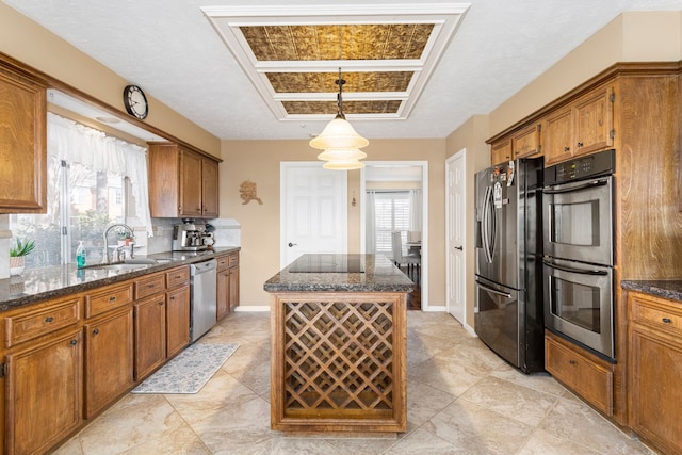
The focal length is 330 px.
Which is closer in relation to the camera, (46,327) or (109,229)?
(46,327)

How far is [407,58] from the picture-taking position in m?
2.47

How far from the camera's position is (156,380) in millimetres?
2604

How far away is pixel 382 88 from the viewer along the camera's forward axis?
3053 mm

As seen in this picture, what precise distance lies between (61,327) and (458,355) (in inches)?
118

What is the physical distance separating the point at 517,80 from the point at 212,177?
3692 mm

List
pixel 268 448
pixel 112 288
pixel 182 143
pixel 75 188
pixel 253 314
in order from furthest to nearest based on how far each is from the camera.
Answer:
pixel 253 314
pixel 182 143
pixel 75 188
pixel 112 288
pixel 268 448

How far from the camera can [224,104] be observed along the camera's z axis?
337 centimetres

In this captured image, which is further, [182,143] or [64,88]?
[182,143]

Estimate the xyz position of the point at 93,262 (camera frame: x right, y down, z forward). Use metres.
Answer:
(-2.16, 0.31, 2.89)

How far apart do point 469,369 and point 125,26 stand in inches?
139

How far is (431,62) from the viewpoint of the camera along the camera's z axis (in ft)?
8.04

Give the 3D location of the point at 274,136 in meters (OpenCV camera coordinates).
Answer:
(-0.92, -1.25, 4.57)

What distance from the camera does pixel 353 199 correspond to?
15.6ft

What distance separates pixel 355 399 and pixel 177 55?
2.62 m

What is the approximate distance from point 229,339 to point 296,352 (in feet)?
6.11

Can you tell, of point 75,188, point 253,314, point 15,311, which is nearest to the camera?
point 15,311

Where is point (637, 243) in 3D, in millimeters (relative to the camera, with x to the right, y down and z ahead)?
(1720, 93, 1916)

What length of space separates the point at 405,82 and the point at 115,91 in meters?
2.38

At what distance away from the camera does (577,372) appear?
7.37 ft

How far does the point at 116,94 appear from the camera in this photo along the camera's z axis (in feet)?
8.66

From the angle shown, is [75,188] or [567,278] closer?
[567,278]

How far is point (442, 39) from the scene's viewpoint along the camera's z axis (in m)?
2.16
